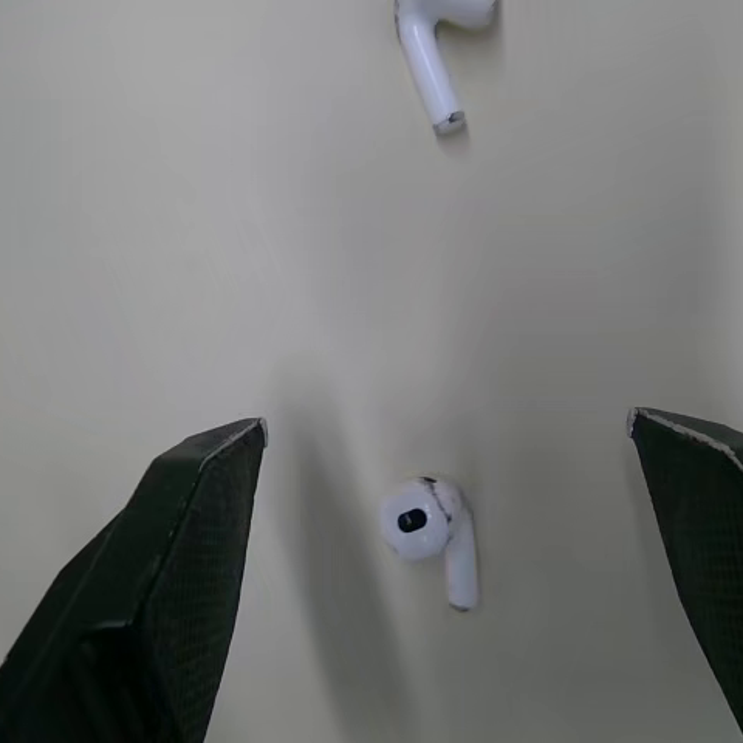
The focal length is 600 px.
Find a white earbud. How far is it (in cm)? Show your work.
Pixel: (424, 519)
Edges: (397, 490), (476, 569)
Size in the image = √((476 − 397)² + (569 − 490)²) = 112 px
True size ≈ 2.3 cm
Depth = focal length × true size / size in the image = 600 × 2.3 / 112 = 12.3 cm
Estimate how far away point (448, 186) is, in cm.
11.3
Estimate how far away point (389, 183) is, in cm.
11.4
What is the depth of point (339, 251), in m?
0.12
